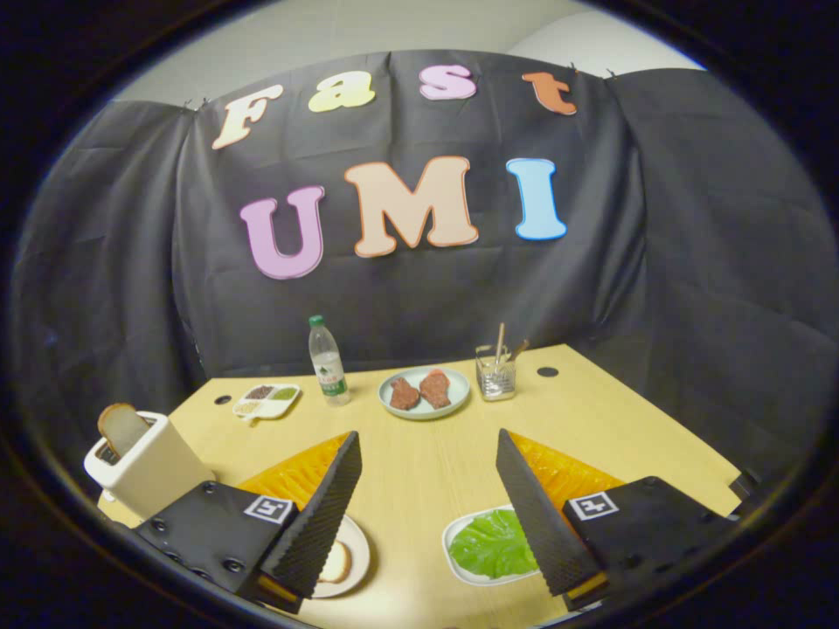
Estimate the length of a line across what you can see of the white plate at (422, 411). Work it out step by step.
True span ~ 22.0 cm
Edges: (378, 393), (469, 393)
Apparent span = 469 - 378 = 91 px
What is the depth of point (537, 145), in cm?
76.9
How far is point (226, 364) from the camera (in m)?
0.86
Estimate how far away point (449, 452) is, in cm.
47.8
